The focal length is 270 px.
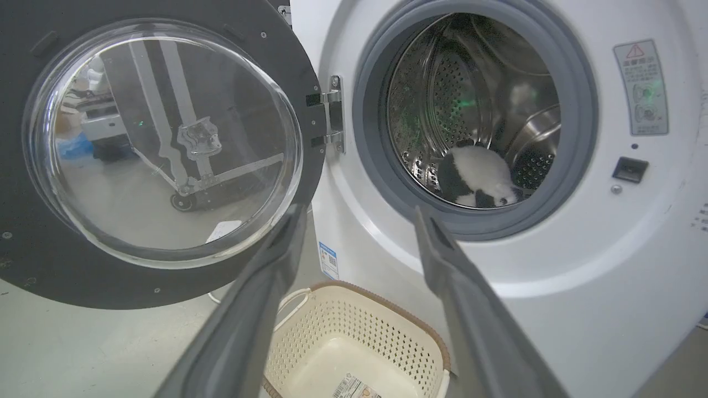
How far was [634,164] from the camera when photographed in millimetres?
239

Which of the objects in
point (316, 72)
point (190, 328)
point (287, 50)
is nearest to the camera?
point (287, 50)

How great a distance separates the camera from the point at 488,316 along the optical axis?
6.3 cm

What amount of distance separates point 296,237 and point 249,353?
40 mm

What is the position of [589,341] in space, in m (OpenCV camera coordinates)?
(0.285, 0.172, 0.308)

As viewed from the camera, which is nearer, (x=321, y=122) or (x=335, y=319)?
(x=321, y=122)

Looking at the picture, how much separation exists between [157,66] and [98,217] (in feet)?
0.688

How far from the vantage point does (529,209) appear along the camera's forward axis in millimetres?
324

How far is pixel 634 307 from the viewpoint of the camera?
262 mm

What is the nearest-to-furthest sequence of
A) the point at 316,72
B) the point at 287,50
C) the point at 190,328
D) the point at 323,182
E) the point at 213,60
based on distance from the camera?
the point at 213,60 → the point at 287,50 → the point at 316,72 → the point at 323,182 → the point at 190,328

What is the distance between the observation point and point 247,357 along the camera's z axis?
60 millimetres

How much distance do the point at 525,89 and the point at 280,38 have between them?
53.3 centimetres

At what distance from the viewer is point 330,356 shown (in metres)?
0.589

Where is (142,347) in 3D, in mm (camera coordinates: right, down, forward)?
(-504, 363, 631)

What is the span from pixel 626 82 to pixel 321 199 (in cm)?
52.6

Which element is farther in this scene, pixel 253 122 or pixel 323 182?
pixel 323 182

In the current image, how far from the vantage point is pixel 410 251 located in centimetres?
50.4

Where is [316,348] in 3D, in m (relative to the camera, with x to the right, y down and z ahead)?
(-0.078, 0.338, 0.602)

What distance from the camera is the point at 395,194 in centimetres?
48.7

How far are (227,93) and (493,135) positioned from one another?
0.612 meters

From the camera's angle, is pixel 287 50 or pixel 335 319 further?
pixel 335 319

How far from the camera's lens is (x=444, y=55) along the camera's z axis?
67.8 cm

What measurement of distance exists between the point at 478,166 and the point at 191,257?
0.564m
